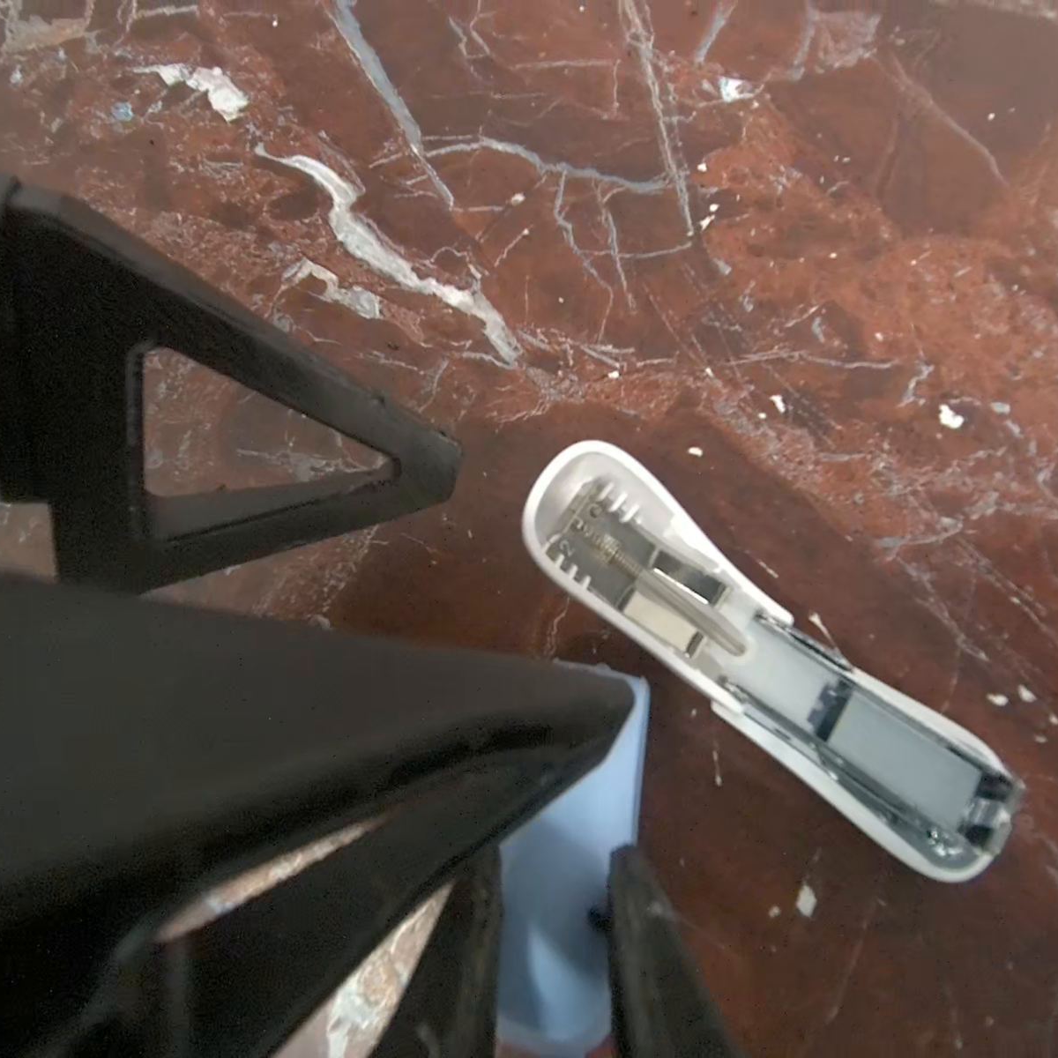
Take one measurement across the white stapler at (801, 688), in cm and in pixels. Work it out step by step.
Actual size: about 10.8 cm
Edge pixels: (539, 476), (1001, 851)
Size in pixels = sqrt((1001 - 539)^2 + (851 - 476)^2) = 595 px
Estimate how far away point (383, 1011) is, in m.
0.123
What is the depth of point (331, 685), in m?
0.049
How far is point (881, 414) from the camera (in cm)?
15.4
